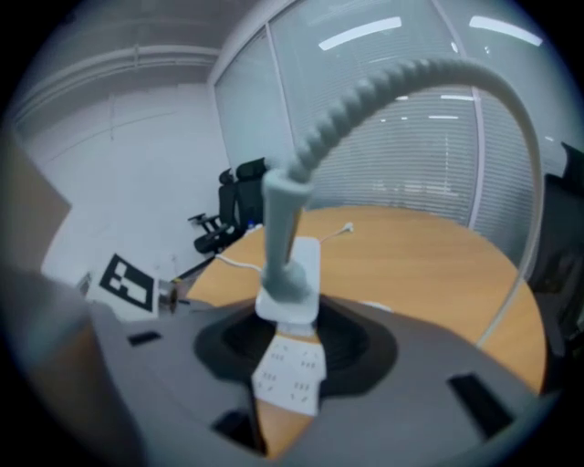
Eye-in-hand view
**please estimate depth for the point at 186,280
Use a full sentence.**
In camera coordinates, the point at 186,280 has a depth of 1431 millimeters.

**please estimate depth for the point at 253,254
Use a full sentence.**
In camera coordinates, the point at 253,254 has a depth of 447 millimeters.

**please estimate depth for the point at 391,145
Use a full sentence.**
In camera coordinates, the point at 391,145 has a depth of 529 millimeters.

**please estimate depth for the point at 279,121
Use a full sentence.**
In camera coordinates, the point at 279,121 has a depth of 869 millimeters.

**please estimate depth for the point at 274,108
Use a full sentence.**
In camera coordinates, the point at 274,108 has a depth of 838 millimeters.

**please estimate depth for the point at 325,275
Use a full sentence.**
In camera coordinates, the point at 325,275 has a depth of 304 millimeters.

